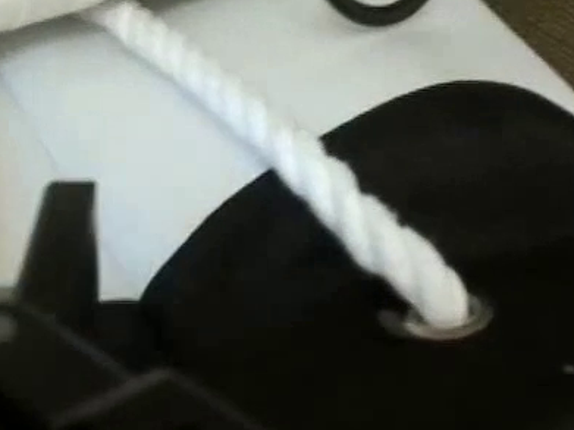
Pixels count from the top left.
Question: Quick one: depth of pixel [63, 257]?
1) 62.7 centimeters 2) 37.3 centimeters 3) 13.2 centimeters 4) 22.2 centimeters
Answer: 3) 13.2 centimeters

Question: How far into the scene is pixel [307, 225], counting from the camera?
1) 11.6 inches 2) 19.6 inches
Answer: 1) 11.6 inches

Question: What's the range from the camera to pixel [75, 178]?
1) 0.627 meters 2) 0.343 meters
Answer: 2) 0.343 meters

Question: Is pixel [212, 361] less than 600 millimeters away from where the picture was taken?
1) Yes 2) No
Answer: 1) Yes

